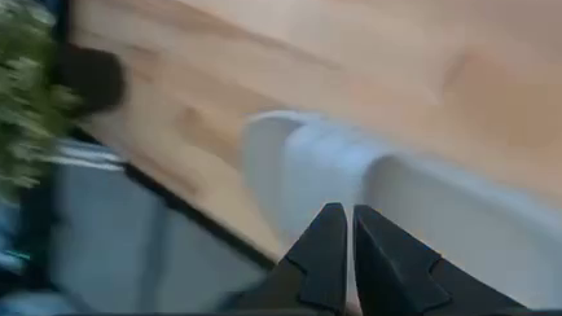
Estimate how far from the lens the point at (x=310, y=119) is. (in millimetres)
Estimated at 335mm.

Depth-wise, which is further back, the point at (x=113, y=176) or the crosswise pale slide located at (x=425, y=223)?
The farther one is the point at (x=113, y=176).

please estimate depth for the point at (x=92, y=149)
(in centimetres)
Roughly 50.9cm.

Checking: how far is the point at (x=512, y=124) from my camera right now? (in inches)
It's roughly 10.1in from the lens.

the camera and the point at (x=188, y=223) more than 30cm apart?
yes

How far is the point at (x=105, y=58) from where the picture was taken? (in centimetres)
Maybe 46.9cm.

